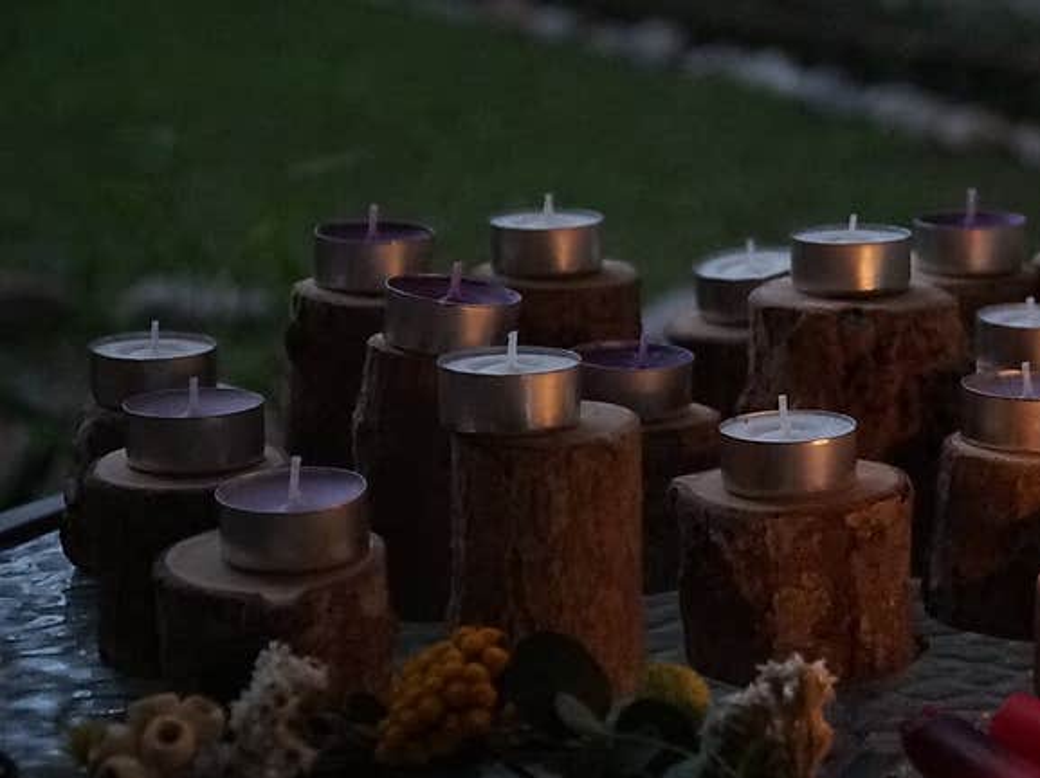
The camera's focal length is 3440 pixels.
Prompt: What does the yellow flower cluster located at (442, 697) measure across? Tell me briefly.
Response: 26 mm wide.

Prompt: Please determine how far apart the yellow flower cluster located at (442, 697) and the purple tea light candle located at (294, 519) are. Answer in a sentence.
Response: It's about 69 mm.

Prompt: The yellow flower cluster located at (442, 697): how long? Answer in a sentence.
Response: I make the yellow flower cluster located at (442, 697) about 42 mm.

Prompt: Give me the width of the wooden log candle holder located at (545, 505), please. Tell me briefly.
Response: About 51 mm, judging by the image.

